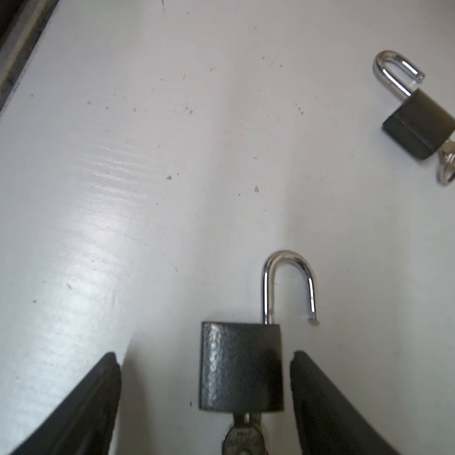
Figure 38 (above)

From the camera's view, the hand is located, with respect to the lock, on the left.
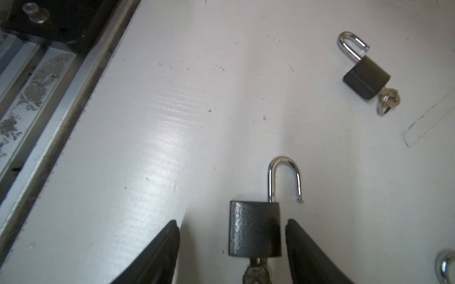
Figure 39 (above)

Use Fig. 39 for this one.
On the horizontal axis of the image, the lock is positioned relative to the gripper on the right.
